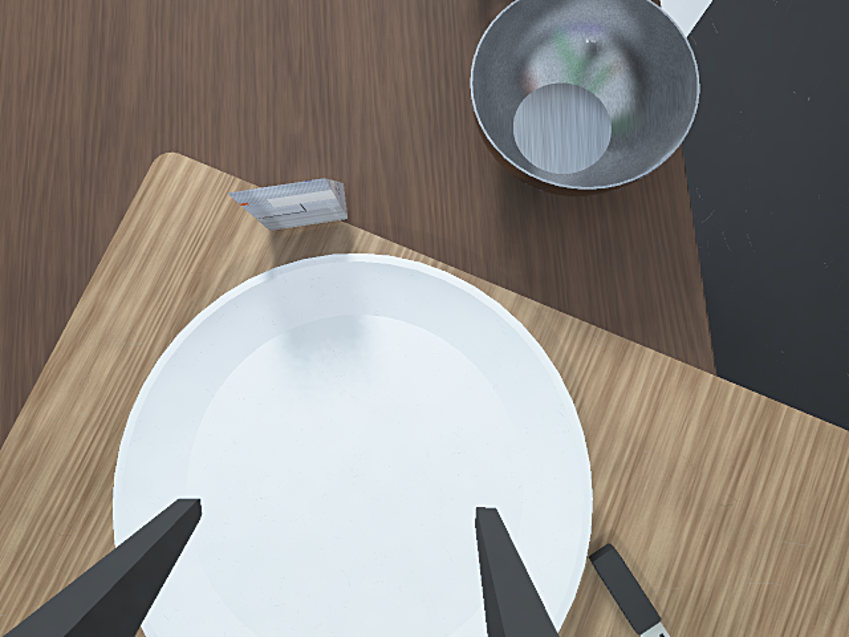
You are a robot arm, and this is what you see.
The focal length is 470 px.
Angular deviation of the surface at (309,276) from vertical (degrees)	62 deg
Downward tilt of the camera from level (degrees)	82 deg
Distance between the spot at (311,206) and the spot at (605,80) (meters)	0.180 m
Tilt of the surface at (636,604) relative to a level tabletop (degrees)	0 deg
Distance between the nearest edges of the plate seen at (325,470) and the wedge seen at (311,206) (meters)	0.025 m
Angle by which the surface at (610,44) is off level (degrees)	53 deg
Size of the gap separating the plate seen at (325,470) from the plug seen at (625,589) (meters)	0.012 m
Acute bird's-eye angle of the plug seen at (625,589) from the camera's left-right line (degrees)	58 deg
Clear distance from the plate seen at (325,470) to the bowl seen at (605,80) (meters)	0.057 m
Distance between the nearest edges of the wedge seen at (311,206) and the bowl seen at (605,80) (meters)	0.077 m
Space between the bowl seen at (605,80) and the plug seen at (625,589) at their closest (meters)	0.174 m
